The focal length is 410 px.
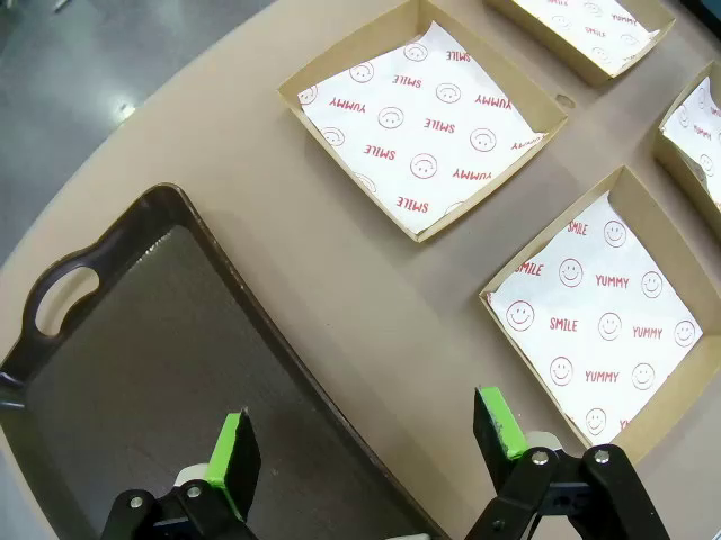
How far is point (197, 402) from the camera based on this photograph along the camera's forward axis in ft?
0.81

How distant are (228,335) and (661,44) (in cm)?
43.9

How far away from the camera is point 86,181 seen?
294mm

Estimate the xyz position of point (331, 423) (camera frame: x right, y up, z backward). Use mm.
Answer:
(-17, -89, -234)

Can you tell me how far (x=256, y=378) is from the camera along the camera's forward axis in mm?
245

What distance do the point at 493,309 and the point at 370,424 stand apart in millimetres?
102

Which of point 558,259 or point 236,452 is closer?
point 236,452

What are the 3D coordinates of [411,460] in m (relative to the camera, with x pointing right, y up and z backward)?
(0.031, -0.113, -0.230)

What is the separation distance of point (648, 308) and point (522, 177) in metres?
0.12

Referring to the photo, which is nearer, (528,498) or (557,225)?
(528,498)

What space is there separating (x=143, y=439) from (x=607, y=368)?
320 mm

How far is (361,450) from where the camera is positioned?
229 mm

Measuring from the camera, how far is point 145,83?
109.1 cm

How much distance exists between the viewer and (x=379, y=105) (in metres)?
0.27

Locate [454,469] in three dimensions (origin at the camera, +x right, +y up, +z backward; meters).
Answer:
(0.058, -0.119, -0.225)

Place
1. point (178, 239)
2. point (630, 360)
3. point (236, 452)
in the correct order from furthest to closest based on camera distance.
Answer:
point (178, 239) → point (630, 360) → point (236, 452)

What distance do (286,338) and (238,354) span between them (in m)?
0.03

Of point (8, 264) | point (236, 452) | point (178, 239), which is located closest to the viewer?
point (236, 452)

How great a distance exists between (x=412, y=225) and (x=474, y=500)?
17.8 centimetres

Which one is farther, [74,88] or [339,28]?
[74,88]

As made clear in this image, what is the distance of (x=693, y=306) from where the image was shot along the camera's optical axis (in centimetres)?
21.8

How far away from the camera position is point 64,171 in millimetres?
1081

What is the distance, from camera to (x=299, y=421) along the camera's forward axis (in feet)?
0.78
